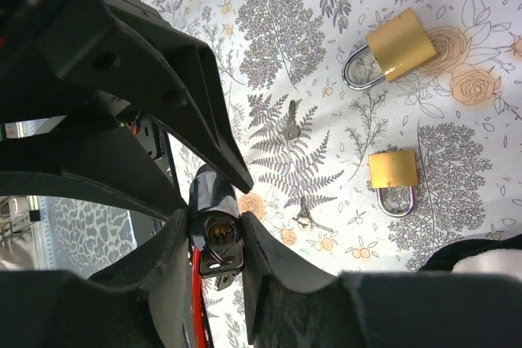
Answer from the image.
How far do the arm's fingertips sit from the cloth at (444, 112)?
22.8 centimeters
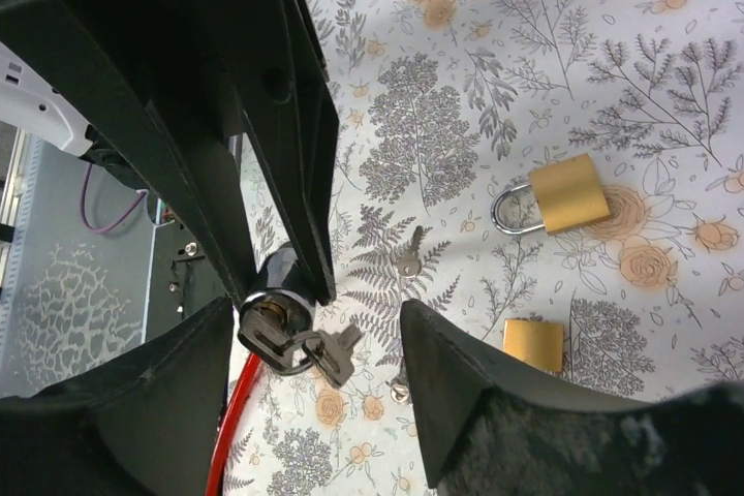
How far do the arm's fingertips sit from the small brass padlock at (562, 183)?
23.6 centimeters
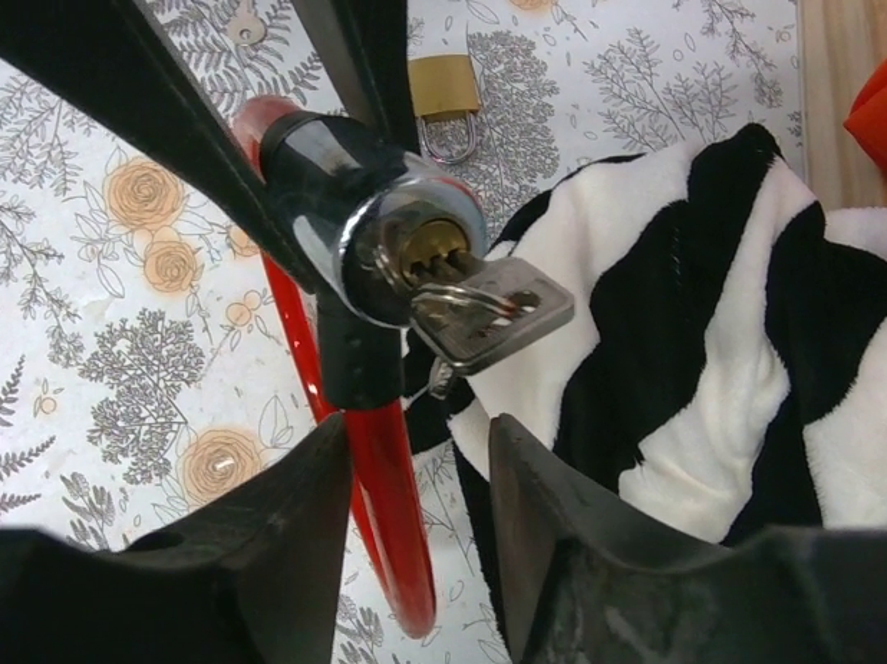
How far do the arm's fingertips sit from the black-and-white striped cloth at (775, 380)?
16.3 centimeters
